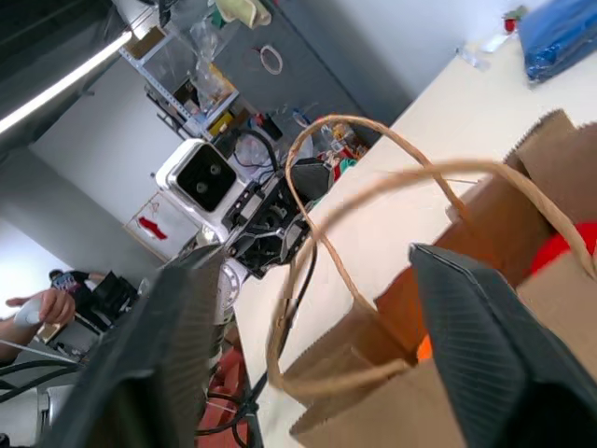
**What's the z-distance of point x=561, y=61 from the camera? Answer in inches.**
19.8 in

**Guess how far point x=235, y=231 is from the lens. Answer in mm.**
268 mm

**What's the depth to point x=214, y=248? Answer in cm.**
9.7 cm

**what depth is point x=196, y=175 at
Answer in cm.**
25.8 cm

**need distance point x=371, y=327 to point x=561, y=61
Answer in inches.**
19.7 in

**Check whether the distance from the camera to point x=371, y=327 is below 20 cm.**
Nope

